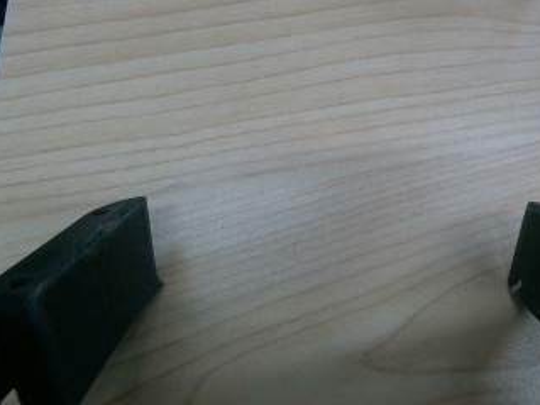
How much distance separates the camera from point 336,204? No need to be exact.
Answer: approximately 0.11 m
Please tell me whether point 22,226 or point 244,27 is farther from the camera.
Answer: point 244,27
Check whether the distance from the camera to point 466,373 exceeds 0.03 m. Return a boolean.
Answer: true
